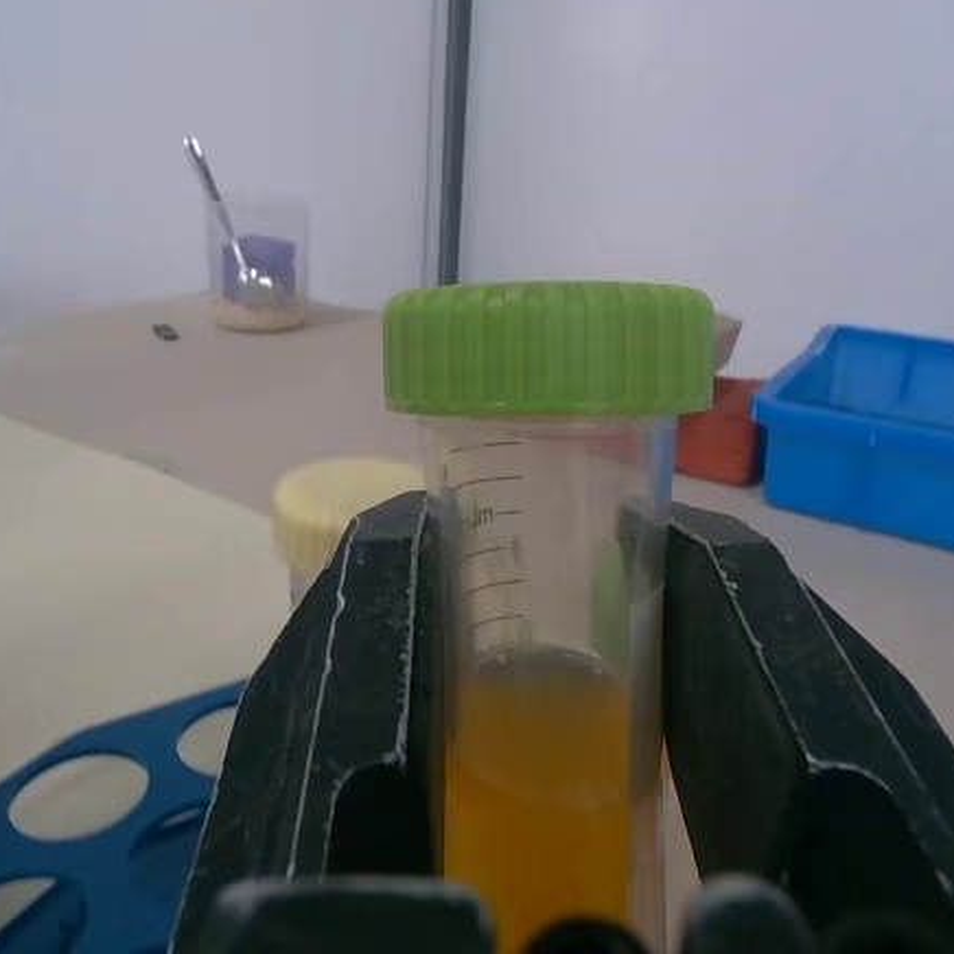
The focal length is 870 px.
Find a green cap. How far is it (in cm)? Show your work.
Position in the image: (491, 351)
Opposite edges: (384, 348), (712, 348)
Apparent span = 712 - 384 = 328 px
Real span ≈ 3.1 cm
Distance from the camera = focal length * real span / apparent span = 870 * 3.1 / 328 = 8.2 cm
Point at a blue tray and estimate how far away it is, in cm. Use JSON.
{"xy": [865, 449], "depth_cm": 41.0}
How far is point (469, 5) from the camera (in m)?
0.981
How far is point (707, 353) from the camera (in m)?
0.080
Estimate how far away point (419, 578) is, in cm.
7.6
